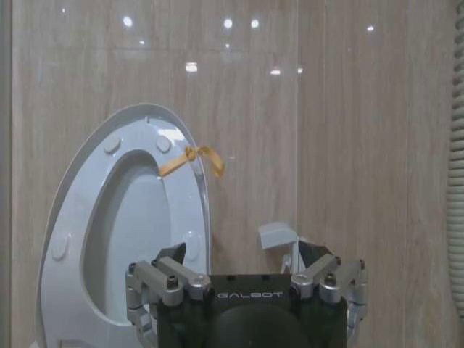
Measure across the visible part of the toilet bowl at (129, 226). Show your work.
Real size ~ 38.0 cm
Edges: (48, 224), (208, 229)
Size in pixels = sqrt((208 - 48)**2 + (229 - 224)**2) = 160 px
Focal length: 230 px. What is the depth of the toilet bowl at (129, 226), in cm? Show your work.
Distance = focal length * real size / size in pixels = 230 * 38.0 / 160 = 54.6 cm
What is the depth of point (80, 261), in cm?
52.0
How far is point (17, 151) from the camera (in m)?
0.829
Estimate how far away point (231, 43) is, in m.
0.867
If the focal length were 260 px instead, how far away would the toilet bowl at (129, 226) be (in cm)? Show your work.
Distance = focal length * real size / size in pixels = 260 * 38.0 / 160 = 61.8 cm
